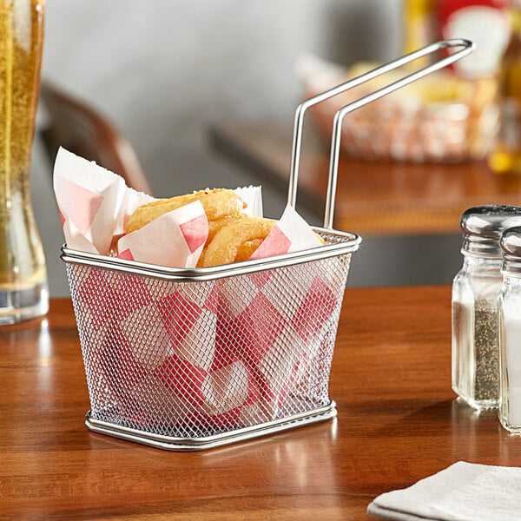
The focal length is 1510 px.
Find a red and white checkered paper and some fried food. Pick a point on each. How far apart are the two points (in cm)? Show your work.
Red and white checkered paper: pixel (190, 321), depth ~ 56.3 cm
Fried food: pixel (207, 199), depth ~ 59.1 cm
Difference in the image plane ~ 4.7 cm
Depth difference = 59.1 - 56.3 = 2.8 cm
Total distance = sqrt(difference in the image plane**2 + depth difference**2) = sqrt(4.7**2 + 2.8**2) = 5.5 cm
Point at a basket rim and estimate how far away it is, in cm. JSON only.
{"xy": [219, 271], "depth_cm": 55.7}
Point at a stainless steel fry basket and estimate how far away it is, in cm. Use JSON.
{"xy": [220, 328], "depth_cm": 56.7}
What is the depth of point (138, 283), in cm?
56.6
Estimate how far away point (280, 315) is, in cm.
57.8
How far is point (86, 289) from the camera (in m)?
0.587
